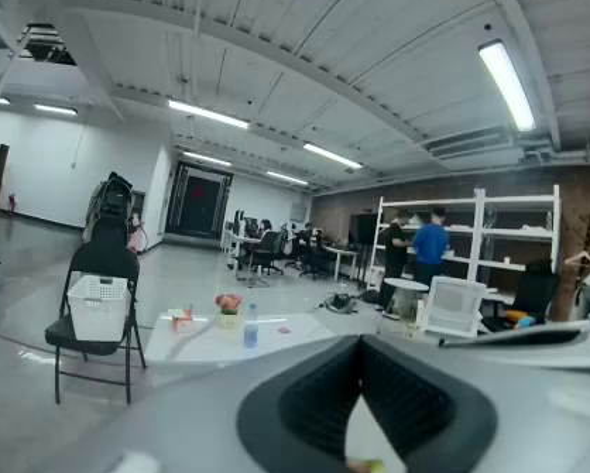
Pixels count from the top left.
[request] Taking depth into account, what's the distance between the distant bottle seen at (250, 328) and the surface at (518, 271) in m? A rough figure will do.
[reply] I get 3.3m.
[request] At what distance from the camera does the distant bottle seen at (250, 328) appear in m? A rough figure will do.
[reply] Its depth is about 1.0m.
[request] The surface at (388, 189) — depth in m? A rough figure will do.
[reply] 4.6m, roughly.
[request] Now find how far the surface at (491, 247) is from the surface at (387, 78). In m, please. A rough figure will do.
[reply] Estimated: 2.8m.
[request] Check if the surface at (338, 74) is closer to camera than the surface at (299, 167). (yes/no)
[reply] Yes.
